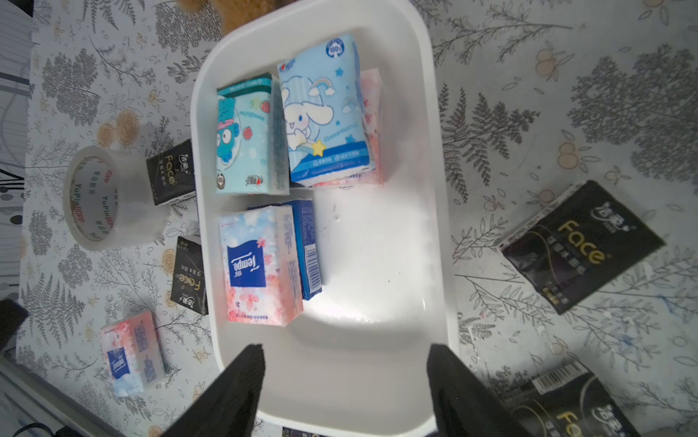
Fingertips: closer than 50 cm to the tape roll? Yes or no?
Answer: Yes
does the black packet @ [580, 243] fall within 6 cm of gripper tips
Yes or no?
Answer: No
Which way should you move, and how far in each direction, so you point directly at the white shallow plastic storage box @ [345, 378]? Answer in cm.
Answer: Left by 0.1 cm, down by 9.9 cm
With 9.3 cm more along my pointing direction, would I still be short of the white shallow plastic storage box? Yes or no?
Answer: No
